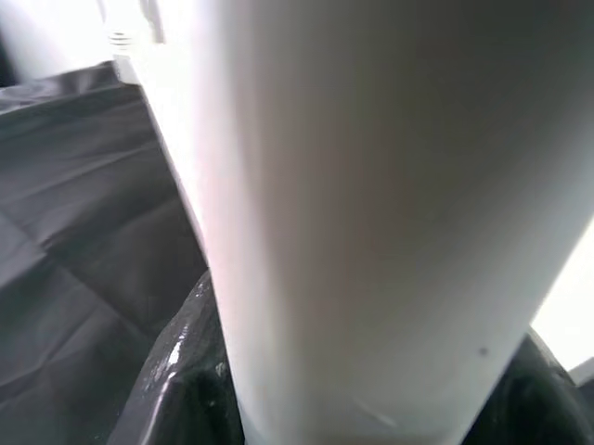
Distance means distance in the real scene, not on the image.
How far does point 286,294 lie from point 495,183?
3.2 centimetres

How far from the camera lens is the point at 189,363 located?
2.33 inches

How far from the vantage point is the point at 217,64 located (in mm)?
44

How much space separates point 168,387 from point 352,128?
0.047m

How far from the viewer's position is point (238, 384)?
2.40 inches

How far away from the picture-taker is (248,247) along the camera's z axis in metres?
0.054

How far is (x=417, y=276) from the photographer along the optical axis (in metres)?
0.051

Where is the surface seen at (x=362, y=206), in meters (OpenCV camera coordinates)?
(0.008, -0.002, 0.047)

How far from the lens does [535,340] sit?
64mm

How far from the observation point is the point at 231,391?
0.200 feet

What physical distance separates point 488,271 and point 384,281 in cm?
1.5

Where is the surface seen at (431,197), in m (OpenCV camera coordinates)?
(0.017, -0.003, 0.046)

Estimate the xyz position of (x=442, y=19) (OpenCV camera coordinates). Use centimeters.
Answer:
(1.5, -2.1, 3.9)

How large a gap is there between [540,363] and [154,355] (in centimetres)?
6.4

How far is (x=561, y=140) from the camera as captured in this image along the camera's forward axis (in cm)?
4.5

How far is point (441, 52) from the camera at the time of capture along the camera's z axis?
0.040 m
